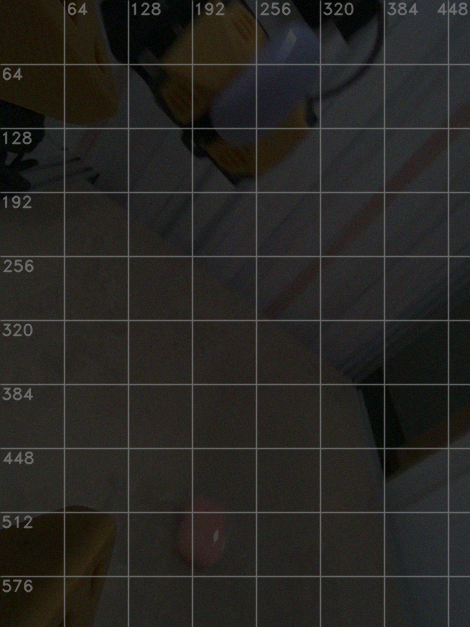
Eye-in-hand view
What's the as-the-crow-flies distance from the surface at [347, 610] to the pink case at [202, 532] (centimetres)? Best guess: 20.8 cm.
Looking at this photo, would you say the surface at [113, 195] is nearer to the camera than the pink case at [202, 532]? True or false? false
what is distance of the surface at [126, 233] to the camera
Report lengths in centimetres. It's roughly 69.3 cm from the lens.
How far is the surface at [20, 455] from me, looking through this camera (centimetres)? Depth: 31.7 cm.
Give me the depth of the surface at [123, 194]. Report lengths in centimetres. It's roughly 80.7 cm from the lens.
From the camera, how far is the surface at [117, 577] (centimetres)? It's roughly 30.0 cm from the lens.
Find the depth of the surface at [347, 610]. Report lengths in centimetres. 41.8 cm from the camera.
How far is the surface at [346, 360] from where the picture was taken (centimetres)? Roughly 92.9 cm from the viewpoint.
